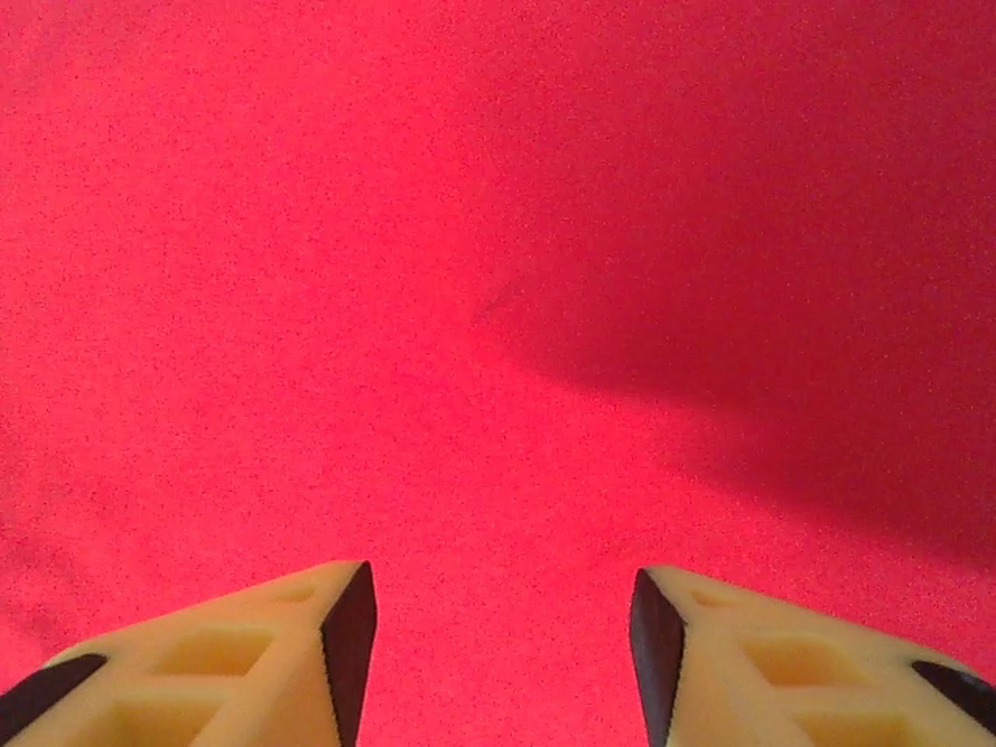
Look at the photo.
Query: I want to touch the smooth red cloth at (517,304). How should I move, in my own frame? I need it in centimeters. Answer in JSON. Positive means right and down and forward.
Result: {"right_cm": 0.3, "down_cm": -2.4, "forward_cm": 6.3}
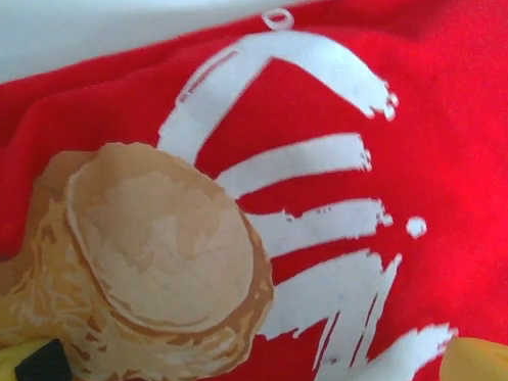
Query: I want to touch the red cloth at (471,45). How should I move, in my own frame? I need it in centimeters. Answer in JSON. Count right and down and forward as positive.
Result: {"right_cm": 6.8, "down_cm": -6.5, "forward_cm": 6.5}
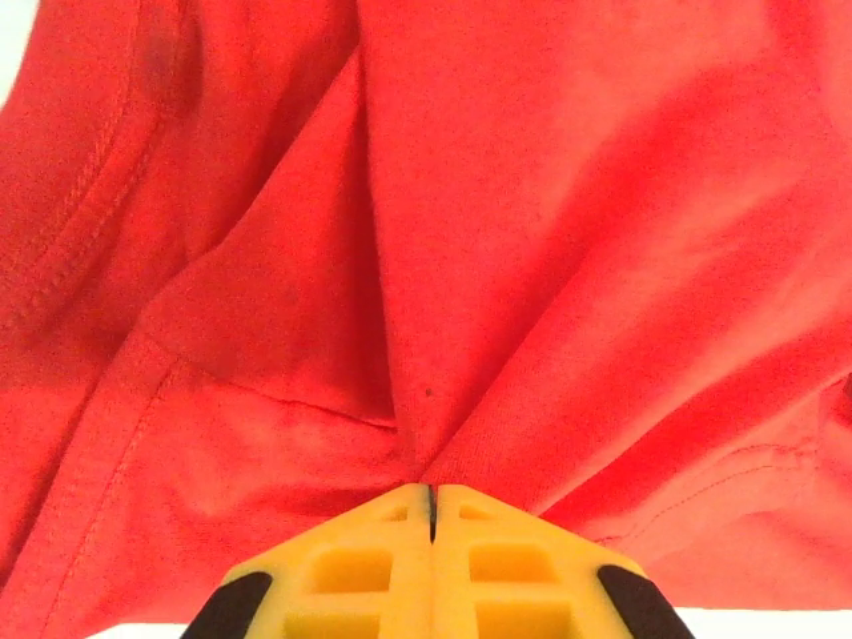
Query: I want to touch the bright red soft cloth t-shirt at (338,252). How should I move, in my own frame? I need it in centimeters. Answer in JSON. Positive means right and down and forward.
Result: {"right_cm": -2.2, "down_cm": -3.3, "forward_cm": 4.6}
